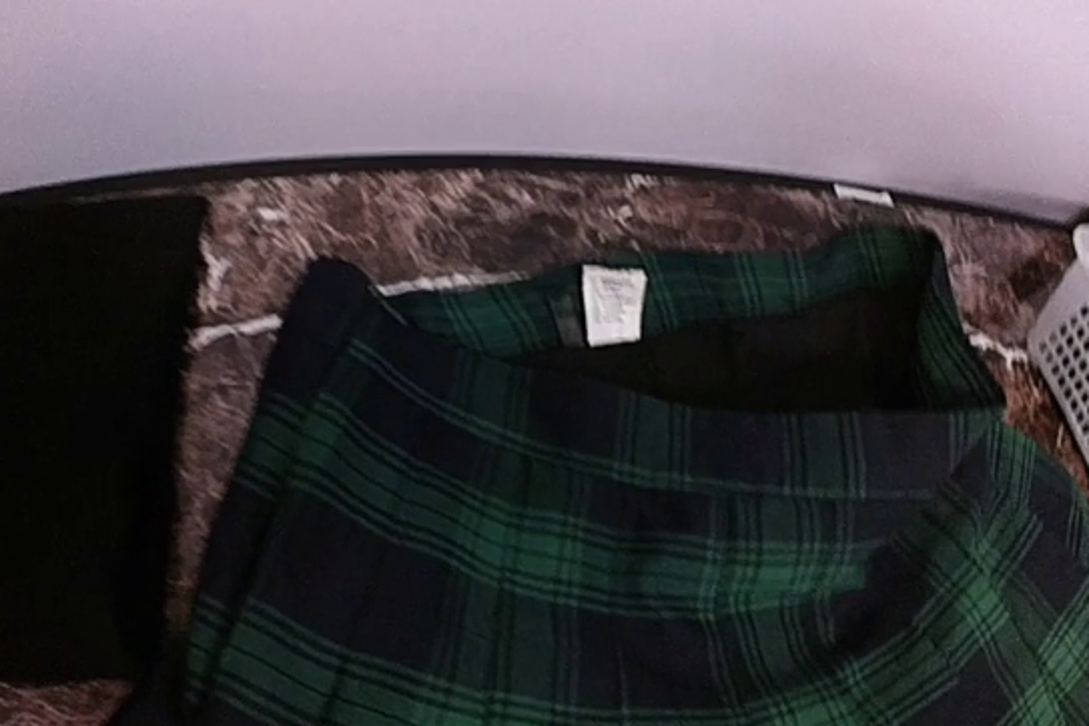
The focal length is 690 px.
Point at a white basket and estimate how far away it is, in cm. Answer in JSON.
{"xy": [1083, 345], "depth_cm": 41.3}
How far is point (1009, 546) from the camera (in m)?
0.338
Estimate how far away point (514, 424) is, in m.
0.300
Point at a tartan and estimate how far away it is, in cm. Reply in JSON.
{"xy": [606, 610], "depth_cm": 28.1}
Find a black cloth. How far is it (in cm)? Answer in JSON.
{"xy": [81, 285], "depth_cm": 25.5}
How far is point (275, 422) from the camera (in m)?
0.242
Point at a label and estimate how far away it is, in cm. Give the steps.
Position in the image: (610, 289)
Edges: (614, 269), (614, 341)
Span in pixels = 341 - 269 = 72 px
Real span: about 3.6 cm
Distance = focal length * real span / span in pixels = 690 * 3.6 / 72 = 34.5 cm
